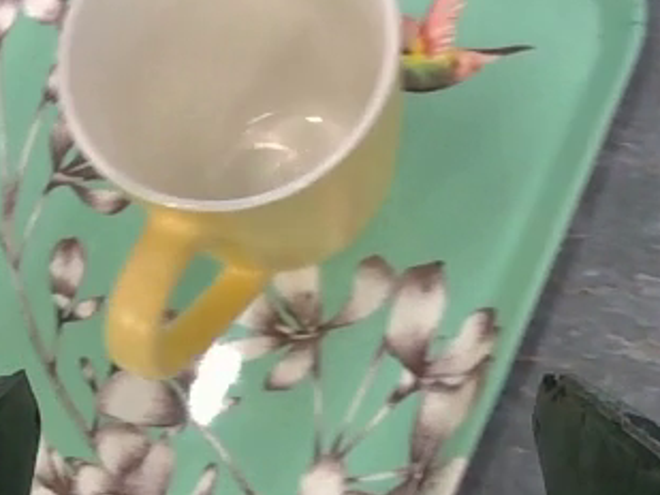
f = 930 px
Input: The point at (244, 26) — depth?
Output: 26.6 cm or so.
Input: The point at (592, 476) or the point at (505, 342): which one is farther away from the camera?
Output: The point at (505, 342) is more distant.
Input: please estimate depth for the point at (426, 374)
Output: 29.1 cm from the camera.
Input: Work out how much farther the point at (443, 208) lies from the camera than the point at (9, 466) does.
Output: Roughly 17.2 cm farther from the camera.
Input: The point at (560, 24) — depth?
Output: Approximately 31.7 cm.
